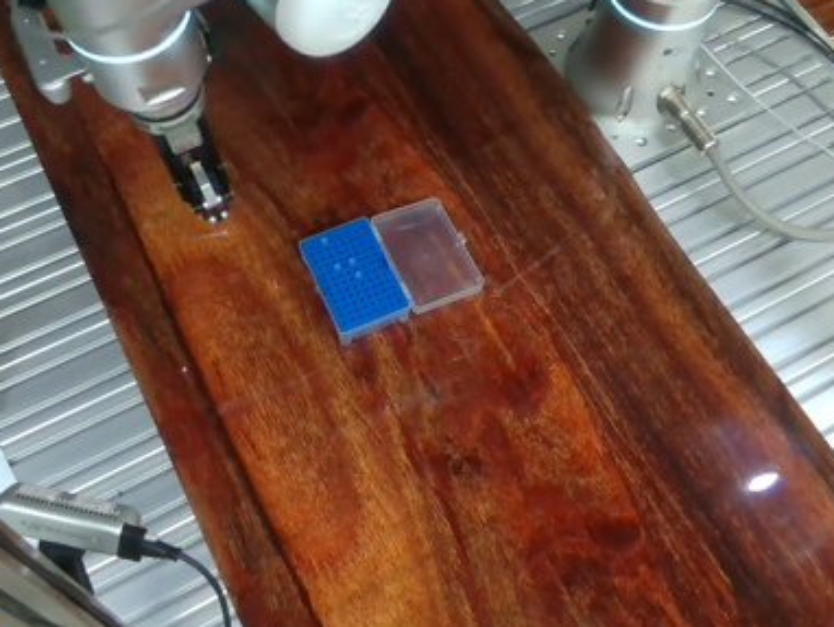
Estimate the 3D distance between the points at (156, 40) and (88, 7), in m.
0.062
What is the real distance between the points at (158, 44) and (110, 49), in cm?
3.5
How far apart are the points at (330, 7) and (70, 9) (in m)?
0.187
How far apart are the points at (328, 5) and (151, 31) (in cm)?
14.9
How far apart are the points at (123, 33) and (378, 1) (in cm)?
18.8
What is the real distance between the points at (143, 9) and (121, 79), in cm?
8.0
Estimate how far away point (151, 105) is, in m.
0.817
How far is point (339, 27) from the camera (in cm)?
70.4
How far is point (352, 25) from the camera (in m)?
0.713
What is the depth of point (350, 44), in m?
0.732
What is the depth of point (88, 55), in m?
0.771
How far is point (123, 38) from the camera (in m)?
0.736
